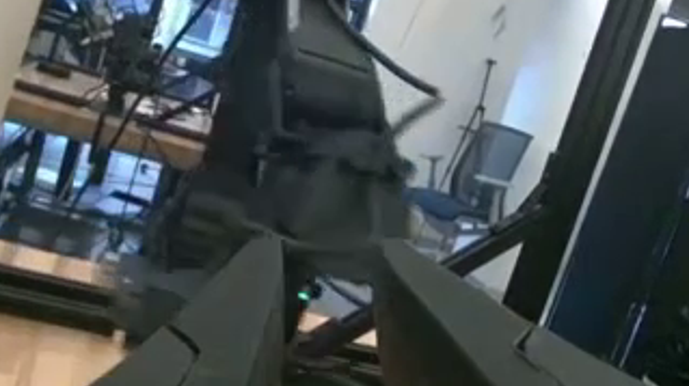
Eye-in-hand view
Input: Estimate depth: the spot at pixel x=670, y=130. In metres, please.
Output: 2.782 m
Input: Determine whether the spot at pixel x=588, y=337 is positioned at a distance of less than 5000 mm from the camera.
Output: yep
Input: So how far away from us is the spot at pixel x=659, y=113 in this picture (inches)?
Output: 112.9 in
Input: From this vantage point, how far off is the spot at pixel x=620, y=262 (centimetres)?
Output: 280.1 cm
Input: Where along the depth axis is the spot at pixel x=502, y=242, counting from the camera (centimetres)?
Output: 77.0 cm
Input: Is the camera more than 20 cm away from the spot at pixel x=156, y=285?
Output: yep
